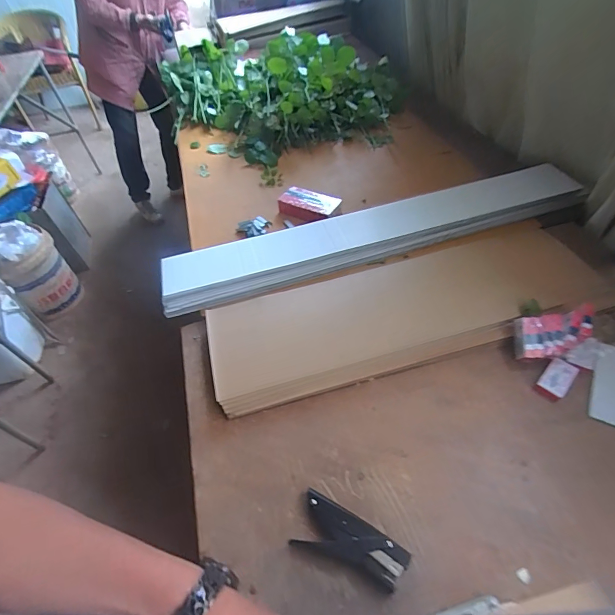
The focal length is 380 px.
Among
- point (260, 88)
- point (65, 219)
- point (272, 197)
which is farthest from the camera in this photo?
point (65, 219)

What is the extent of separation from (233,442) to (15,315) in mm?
1383

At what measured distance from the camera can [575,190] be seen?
897 millimetres

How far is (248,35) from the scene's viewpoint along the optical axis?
176.6 cm

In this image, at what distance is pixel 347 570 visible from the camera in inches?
19.32

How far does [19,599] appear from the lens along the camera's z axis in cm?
29.4

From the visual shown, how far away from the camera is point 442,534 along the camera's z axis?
51.2cm

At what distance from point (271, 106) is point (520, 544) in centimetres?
119.6

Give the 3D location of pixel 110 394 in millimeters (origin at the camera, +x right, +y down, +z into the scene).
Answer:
(-783, 344, 1522)

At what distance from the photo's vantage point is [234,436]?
0.63 m

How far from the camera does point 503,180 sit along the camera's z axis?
94.1 cm

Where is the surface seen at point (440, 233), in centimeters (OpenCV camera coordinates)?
(30.0, -16.8, 86.8)

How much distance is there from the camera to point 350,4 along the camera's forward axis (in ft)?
6.34

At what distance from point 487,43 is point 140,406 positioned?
67.21 inches

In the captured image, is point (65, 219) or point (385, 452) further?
point (65, 219)

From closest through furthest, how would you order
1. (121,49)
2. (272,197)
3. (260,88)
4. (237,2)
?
1. (272,197)
2. (260,88)
3. (121,49)
4. (237,2)

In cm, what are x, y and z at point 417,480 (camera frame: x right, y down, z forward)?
(16.1, 25.3, 56.1)

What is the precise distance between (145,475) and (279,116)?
1266 millimetres

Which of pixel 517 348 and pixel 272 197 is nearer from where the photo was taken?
pixel 517 348

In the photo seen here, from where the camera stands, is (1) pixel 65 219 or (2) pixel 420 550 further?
(1) pixel 65 219

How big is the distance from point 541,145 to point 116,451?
1.65 meters

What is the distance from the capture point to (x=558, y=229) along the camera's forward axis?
35.37 inches

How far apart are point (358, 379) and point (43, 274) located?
5.001ft
